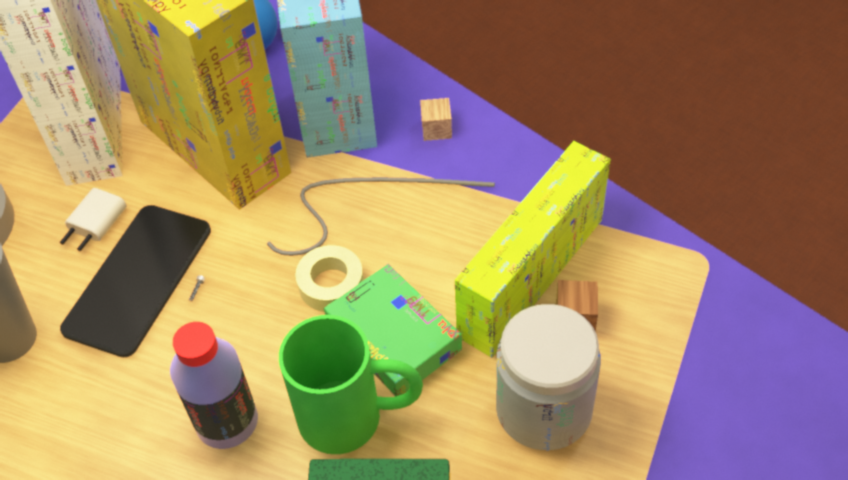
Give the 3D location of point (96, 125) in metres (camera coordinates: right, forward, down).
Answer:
(-0.293, 0.962, -0.102)

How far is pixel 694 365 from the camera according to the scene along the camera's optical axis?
2.856ft

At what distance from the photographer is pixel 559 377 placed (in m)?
0.76

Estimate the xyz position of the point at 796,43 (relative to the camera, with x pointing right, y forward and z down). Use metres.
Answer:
(0.708, 2.046, -0.373)

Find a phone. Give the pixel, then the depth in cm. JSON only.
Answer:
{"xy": [135, 281], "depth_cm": 93.5}

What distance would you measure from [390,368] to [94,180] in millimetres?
398

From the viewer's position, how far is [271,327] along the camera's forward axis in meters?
0.91

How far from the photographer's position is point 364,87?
0.96 meters

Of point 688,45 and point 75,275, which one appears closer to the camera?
point 75,275

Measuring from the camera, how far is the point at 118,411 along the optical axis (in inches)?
34.17

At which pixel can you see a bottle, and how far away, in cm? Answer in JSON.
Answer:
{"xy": [212, 386], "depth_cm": 77.5}

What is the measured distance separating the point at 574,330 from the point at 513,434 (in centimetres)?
10.4

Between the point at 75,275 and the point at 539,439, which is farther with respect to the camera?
the point at 75,275

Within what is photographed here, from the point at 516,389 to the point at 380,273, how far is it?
0.19 metres

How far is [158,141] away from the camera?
104.5 cm

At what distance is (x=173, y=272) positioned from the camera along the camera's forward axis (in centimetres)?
93.9

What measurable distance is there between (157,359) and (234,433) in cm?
11.2

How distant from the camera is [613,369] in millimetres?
871
